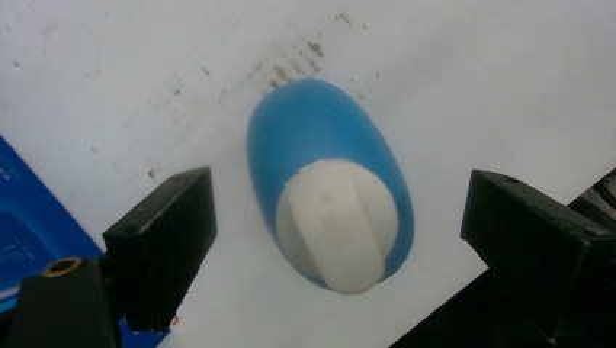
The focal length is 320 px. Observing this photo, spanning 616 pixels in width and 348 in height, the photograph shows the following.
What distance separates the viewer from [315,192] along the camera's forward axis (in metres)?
0.08

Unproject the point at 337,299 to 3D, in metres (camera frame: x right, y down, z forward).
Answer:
(0.026, 0.111, 0.280)

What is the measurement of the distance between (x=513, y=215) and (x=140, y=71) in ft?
0.97

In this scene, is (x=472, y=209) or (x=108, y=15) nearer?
(x=472, y=209)

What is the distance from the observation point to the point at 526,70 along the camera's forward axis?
25.5cm

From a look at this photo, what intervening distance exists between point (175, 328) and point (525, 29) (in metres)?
0.40

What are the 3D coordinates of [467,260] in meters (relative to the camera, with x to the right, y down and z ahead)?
(0.137, 0.074, 0.271)

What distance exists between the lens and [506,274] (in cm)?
8.4

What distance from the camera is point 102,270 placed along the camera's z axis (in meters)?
0.07

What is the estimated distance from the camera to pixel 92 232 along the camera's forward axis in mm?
288

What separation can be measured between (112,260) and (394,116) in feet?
0.78

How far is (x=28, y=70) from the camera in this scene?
0.28 meters

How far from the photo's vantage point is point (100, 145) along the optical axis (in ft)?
0.92

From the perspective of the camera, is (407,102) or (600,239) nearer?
(600,239)

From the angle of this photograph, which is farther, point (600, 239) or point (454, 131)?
point (454, 131)

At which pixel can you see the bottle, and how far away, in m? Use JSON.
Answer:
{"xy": [327, 181], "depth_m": 0.081}

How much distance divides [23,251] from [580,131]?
44.1cm

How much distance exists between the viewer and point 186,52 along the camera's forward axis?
26.9cm
